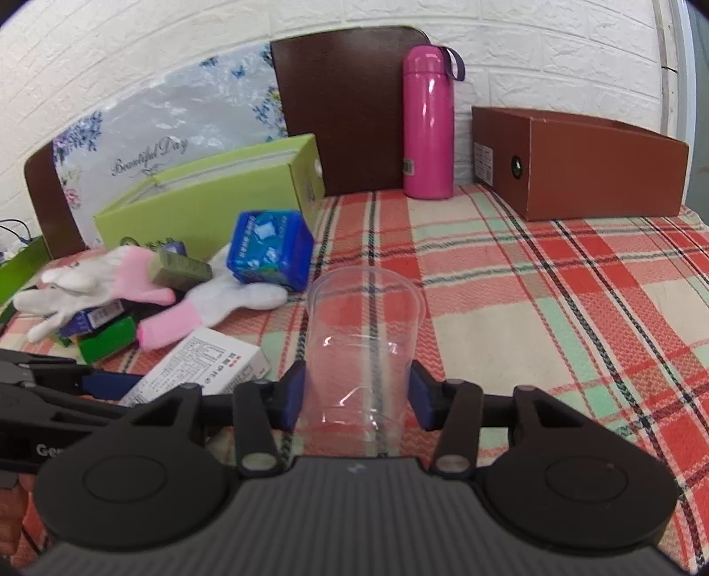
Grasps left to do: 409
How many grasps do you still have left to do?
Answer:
I have 409 grasps left to do.
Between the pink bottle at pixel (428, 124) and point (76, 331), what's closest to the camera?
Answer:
point (76, 331)
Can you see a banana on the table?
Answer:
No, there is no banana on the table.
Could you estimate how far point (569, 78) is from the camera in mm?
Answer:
367 millimeters
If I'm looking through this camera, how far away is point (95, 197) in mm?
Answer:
465 millimeters
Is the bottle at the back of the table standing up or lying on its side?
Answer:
The bottle is standing upright.
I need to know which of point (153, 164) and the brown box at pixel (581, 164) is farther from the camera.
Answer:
point (153, 164)
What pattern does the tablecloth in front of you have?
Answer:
The tablecloth has a plaid pattern of crossing stripes.
